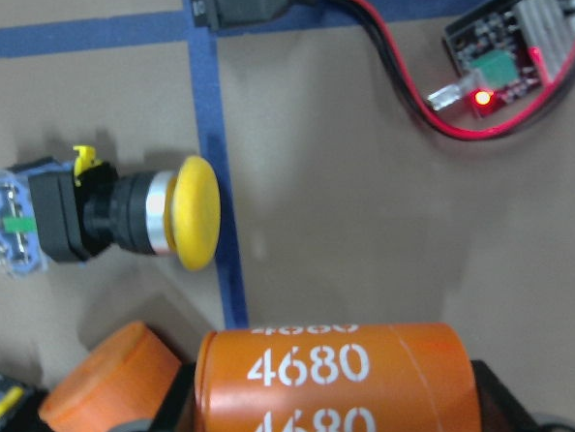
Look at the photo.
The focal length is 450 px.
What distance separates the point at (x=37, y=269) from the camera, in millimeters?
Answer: Approx. 152 millimeters.
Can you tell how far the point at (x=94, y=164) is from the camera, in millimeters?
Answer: Approx. 158 millimeters.
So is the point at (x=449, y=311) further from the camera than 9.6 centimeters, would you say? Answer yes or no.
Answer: Yes.
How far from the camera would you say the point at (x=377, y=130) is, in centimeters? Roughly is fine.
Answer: Approx. 17 centimeters.
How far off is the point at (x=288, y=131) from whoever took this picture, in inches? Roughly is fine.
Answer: Approx. 7 inches.
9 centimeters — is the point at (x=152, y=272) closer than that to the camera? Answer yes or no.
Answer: No.
